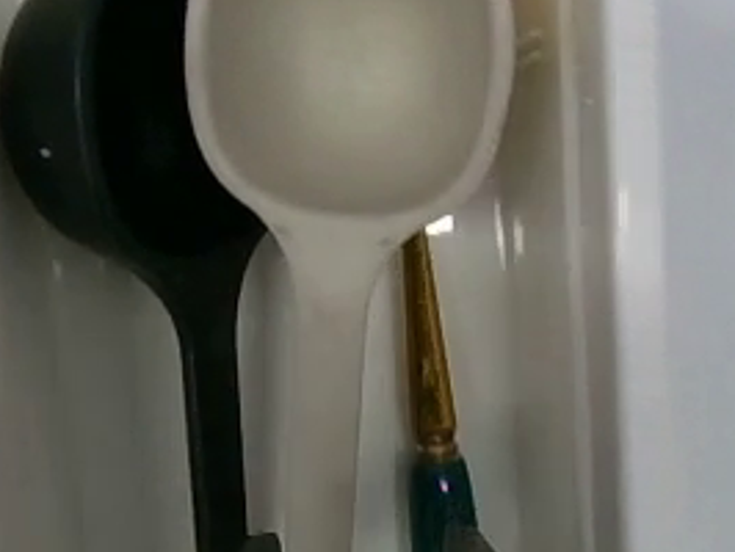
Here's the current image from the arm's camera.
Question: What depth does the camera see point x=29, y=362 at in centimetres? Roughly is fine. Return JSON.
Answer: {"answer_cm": 17}

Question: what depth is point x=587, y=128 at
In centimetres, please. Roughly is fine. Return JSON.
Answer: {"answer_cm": 15}

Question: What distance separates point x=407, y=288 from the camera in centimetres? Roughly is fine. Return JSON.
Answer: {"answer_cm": 19}

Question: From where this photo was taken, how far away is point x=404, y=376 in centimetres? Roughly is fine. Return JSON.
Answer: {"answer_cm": 19}

